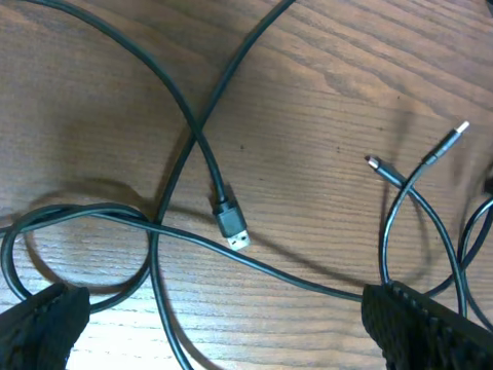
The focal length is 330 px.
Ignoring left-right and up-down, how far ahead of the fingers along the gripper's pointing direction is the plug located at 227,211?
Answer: 9.1 cm.
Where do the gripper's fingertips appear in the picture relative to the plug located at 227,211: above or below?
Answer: Below.
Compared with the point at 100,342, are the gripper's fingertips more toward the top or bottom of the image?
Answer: Top.
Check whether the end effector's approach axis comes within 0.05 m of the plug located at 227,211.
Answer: Yes
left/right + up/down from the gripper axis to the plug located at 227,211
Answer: Right by 0.1 cm; down by 2.3 cm.
